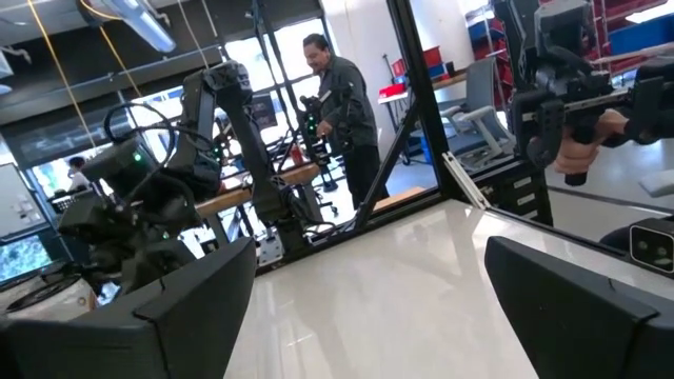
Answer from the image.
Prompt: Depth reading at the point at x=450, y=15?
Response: approximately 391 cm

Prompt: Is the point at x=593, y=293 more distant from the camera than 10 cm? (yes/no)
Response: no

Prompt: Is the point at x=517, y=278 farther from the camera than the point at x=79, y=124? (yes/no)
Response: no

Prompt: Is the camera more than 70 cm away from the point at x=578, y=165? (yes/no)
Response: no

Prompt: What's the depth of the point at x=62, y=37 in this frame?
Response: approximately 347 cm

